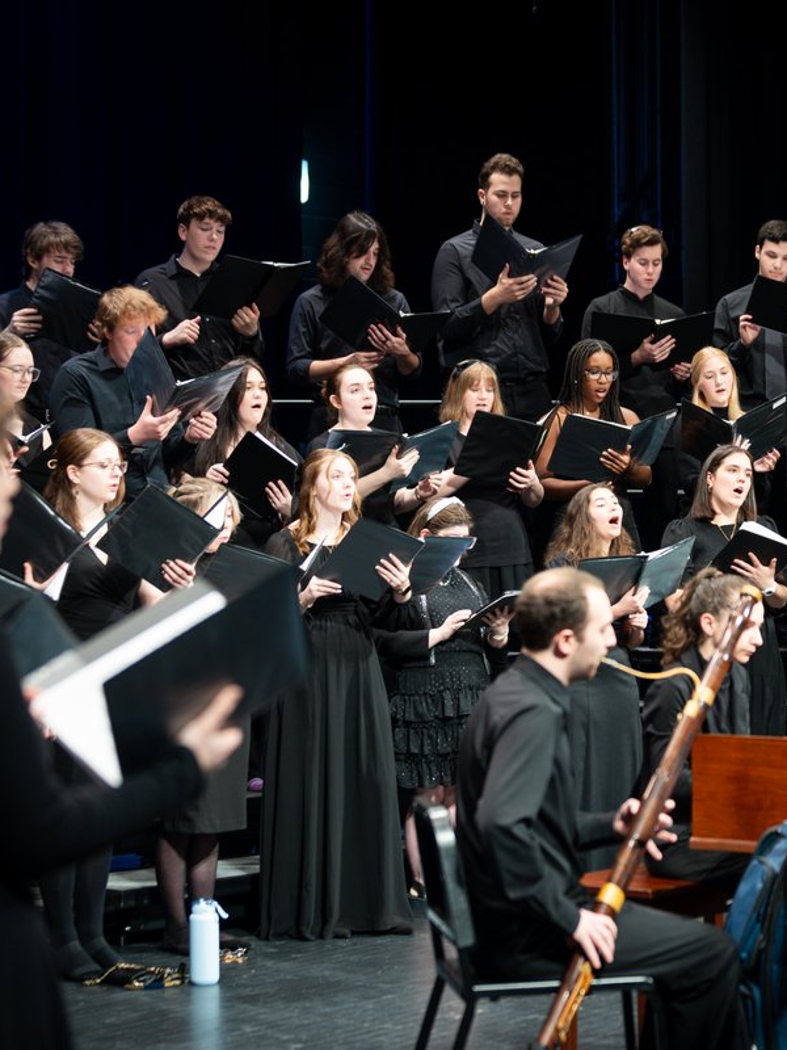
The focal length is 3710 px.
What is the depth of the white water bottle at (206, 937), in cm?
1083.3
